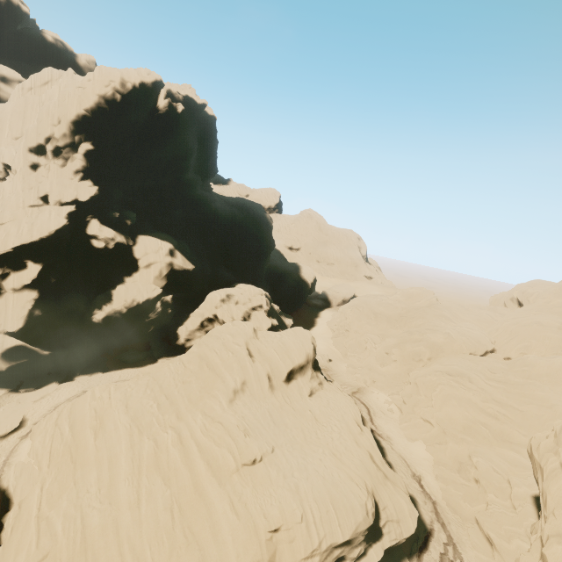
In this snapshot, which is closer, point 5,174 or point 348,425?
point 348,425

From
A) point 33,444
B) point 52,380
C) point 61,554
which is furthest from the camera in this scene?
point 52,380

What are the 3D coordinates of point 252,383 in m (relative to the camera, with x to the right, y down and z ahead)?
(-2.64, 9.48, 26.03)

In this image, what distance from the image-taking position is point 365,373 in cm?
4781

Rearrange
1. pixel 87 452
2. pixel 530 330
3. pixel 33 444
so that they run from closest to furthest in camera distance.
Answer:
pixel 87 452
pixel 33 444
pixel 530 330

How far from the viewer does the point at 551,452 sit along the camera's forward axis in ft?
50.8

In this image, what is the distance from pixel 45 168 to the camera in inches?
1626

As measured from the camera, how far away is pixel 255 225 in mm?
66875

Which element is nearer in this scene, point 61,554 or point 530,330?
point 61,554

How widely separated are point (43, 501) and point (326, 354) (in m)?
45.2

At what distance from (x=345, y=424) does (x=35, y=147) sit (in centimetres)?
5487

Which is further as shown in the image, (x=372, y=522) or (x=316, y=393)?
(x=316, y=393)

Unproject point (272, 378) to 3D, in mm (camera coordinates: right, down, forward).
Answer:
(-825, 9685, 27797)

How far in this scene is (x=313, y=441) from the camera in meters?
23.4

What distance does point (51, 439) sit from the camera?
78.0 feet

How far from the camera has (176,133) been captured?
4678cm

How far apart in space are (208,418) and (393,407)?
30303 mm

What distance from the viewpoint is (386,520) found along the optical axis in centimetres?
2034

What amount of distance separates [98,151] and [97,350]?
28.8 m

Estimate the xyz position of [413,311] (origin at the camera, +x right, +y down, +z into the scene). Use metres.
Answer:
(24.54, 5.63, 52.19)

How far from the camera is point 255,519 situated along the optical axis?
16547mm

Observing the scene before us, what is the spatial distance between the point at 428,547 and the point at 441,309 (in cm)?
3581

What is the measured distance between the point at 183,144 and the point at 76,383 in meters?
41.0
